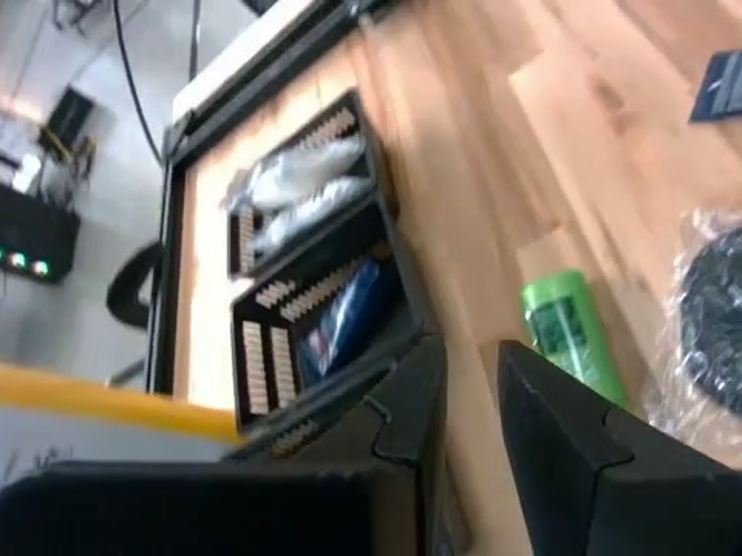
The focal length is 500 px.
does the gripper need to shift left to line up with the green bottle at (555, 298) nope
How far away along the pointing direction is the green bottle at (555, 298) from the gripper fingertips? roughly 15.6 centimeters
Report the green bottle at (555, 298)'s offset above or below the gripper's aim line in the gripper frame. down: 4.6 centimeters
